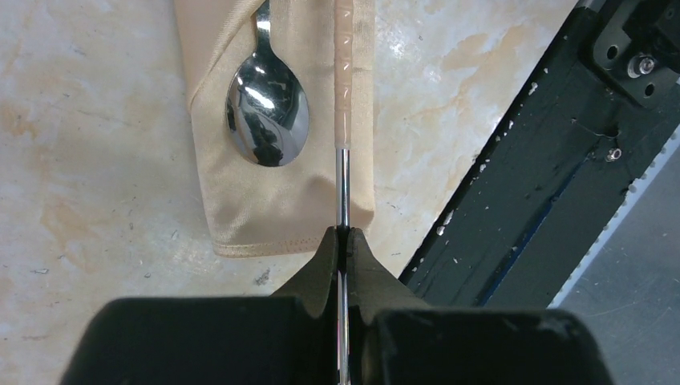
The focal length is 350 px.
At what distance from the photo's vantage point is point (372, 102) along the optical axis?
175 millimetres

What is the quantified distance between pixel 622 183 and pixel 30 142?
0.338 m

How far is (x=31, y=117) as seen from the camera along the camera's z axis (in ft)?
0.483

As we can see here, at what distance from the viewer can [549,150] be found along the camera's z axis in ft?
0.707

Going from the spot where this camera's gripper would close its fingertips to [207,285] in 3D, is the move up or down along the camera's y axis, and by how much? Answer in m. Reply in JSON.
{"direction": "down", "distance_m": 0.032}

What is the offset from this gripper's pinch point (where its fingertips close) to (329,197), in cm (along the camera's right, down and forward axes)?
(-0.8, -1.7, 2.7)

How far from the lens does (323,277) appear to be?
91mm

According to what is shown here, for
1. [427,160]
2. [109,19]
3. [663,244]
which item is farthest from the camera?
[663,244]

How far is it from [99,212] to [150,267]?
37mm

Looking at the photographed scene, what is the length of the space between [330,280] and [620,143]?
0.762 feet

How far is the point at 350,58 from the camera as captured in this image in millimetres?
152

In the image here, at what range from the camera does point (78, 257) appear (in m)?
0.170

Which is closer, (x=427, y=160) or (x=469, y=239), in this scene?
(x=427, y=160)

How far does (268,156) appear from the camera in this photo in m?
0.156

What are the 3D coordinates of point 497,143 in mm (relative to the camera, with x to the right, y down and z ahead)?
(91, -29, 207)

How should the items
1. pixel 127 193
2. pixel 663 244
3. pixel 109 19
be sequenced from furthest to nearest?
pixel 663 244 → pixel 127 193 → pixel 109 19

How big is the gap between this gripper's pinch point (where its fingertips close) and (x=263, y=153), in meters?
0.052

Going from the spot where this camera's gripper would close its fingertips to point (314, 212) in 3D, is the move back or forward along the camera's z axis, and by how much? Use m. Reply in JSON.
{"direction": "forward", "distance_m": 0.026}

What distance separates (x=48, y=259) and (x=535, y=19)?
28.1 centimetres

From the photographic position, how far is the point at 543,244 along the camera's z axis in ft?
0.775

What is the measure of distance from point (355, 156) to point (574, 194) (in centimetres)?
15.8

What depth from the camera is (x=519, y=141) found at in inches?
8.24

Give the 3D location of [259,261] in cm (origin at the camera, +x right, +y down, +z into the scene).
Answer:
(-4.8, 3.8, 19.4)

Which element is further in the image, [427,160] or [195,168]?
[427,160]

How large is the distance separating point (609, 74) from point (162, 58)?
24.2 cm

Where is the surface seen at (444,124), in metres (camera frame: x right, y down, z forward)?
(0.056, -0.038, 0.196)

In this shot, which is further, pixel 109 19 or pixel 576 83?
pixel 576 83
